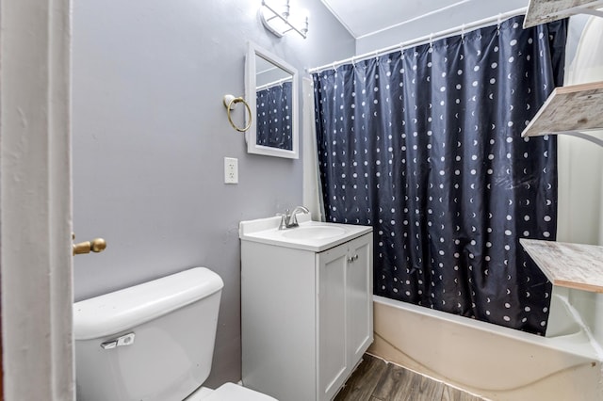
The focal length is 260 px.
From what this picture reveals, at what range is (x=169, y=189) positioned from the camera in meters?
1.06

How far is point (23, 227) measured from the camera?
8.8 inches

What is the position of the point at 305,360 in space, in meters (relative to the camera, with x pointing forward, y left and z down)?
(1.15, -0.02, 0.70)

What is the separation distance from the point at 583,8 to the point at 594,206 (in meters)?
0.95

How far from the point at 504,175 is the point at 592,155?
39 centimetres

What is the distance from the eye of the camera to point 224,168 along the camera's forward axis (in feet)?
4.17

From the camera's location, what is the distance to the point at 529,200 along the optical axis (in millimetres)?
1308

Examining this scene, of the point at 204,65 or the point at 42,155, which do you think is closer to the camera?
the point at 42,155

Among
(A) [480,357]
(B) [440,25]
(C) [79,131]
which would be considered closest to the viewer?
(C) [79,131]

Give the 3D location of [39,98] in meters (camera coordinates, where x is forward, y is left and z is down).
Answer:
(0.23, 0.23, -0.09)

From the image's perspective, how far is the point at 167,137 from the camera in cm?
105

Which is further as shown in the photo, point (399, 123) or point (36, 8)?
point (399, 123)

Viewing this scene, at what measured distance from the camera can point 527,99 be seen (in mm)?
1293

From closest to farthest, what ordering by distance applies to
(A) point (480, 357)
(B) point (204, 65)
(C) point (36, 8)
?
(C) point (36, 8), (B) point (204, 65), (A) point (480, 357)

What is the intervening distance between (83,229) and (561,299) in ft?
7.10

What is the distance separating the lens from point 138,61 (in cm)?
96

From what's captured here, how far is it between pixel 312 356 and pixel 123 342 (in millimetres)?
734

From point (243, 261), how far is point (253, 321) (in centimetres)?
30

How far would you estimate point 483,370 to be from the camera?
1.40m

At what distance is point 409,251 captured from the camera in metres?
1.64

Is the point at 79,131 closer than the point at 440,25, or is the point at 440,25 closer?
the point at 79,131

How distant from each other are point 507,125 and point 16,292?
175cm

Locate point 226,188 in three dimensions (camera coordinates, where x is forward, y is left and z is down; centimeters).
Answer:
(128, 36, -6)
